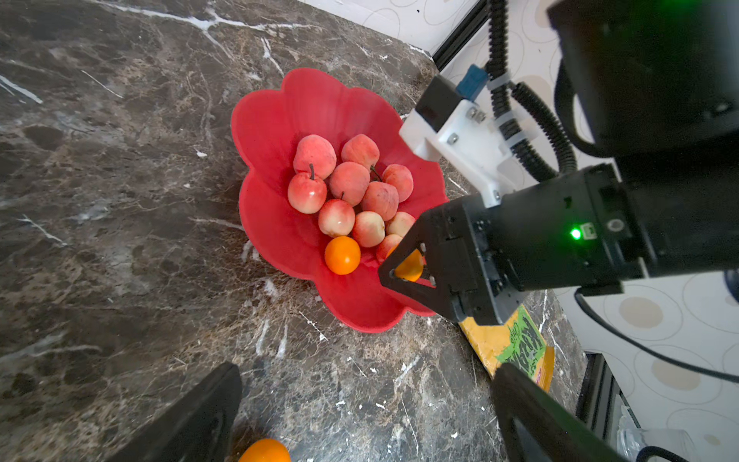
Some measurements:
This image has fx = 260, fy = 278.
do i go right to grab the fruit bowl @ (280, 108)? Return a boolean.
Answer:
false
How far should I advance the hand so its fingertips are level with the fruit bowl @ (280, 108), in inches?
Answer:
7.6in ahead.
